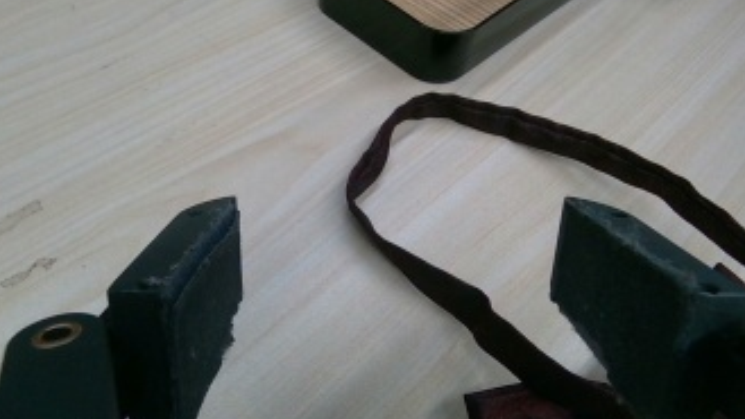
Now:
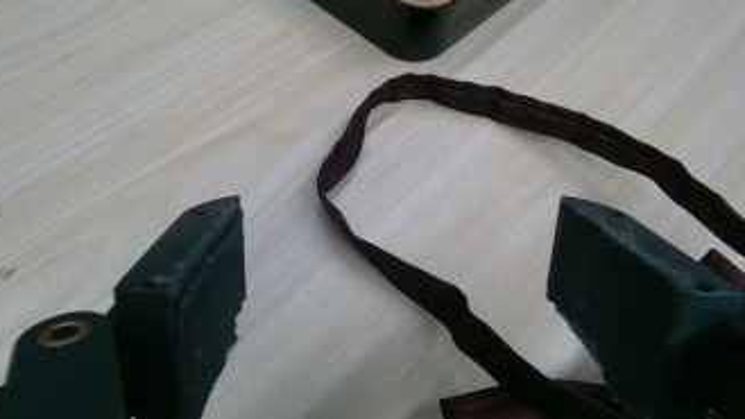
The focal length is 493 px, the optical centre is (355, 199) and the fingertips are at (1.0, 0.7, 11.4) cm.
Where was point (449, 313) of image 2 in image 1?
[470, 314]
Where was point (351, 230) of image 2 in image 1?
[378, 234]
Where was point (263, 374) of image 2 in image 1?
[292, 367]
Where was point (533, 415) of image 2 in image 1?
[552, 413]
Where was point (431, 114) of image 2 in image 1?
[451, 131]
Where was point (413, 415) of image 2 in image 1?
[436, 410]
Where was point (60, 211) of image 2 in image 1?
[99, 207]
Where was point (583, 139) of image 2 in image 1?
[595, 159]
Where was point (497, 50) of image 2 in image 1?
[512, 76]
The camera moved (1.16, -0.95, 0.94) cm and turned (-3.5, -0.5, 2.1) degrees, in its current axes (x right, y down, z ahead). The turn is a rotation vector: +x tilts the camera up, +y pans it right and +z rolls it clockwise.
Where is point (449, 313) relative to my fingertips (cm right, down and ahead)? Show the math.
Match in image 1: (470, 314)
Lens distortion: small
Corrected for the turn = (470, 314) rotated by (3.5, 0.5, -2.1) degrees = (477, 279)
Disparity in y = 279 − 313 = -34 px
Pixels from centre = 279 − 199 = 80 px
Depth = (focal length × move down − pixels from centre × move ahead) / disparity = (493 × (-0.95) − 80 × 0.94) / (-34) = (-468.35 − 75.2) / (-34) = -543.55 / (-34) = 16.0 cm
Right of the camera = (x − centre x) × depth / focal length = (449 − 355) × 16.0 / 493 = 3.1 cm
Down from the camera = (y − centre y) × depth / focal length = (313 − 199) × 16.0 / 493 = 3.7 cm
From the fingertips = (right, down, depth) − fingertips = (3.1, 3.7, 16.0) − (1.0, 0.7, 11.4) = (2.1, 3.0, 4.6) cm
Would closing now pinch that exact spot? no
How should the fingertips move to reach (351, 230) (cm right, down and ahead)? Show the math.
Match in image 1: (378, 234)
Lens distortion: small
Corrected for the turn = (378, 234) rotated by (3.5, 0.5, -2.1) degrees = (383, 203)
Disparity in x = 383 − 351 = 32 px
Pixels from centre = 383 − 355 = 28 px
Depth = (focal length × move right − pixels from centre × move ahead) / disparity = (493 × 1.16 − 28 × 0.94) / 32 = (571.88 − 26.32) / 32 = 545.56 / 32 = 17.0 cm
Right of the camera = (x − centre x) × depth / focal length = (351 − 355) × 17.0 / 493 = -0.1 cm
Down from the camera = (y − centre y) × depth / focal length = (230 − 199) × 17.0 / 493 = 1.1 cm
From the fingertips = (right, down, depth) − fingertips = (-0.1, 1.1, 17.0) − (1.0, 0.7, 11.4) = (-1.1, 0.4, 5.6) cm
Would closing now pinch that exact spot? no
